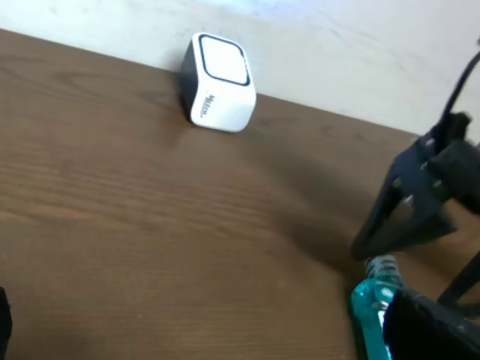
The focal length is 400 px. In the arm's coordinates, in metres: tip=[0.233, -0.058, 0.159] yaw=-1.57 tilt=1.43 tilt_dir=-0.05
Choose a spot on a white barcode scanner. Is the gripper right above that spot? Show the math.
White barcode scanner: at (218, 83)
Spot straight below the gripper: below the picture
Error right in the picture ≈ 0.070 m
Error up in the picture ≈ 0.422 m
Picture right, in the arm's axes = (cos(yaw), sin(yaw)) = (cos(-1.57), sin(-1.57)) = (0.001, -1.000)
Picture up, in the arm's axes = (-sin(yaw), cos(yaw)) = (1.000, 0.001)
Move = error right · picture right + error up · picture up = 0.070 · (0.001, -1.000) + 0.422 · (1.000, 0.001) = (0.422, -0.070) m
Target = tip + move = (0.233, -0.058) + (0.422, -0.070) = (0.655, -0.128) m
Distance to move = √(0.422² + (-0.070)²) = 0.428 m
Lined up (within 0.02 m)? 0.428 ≥ 0.02, so no
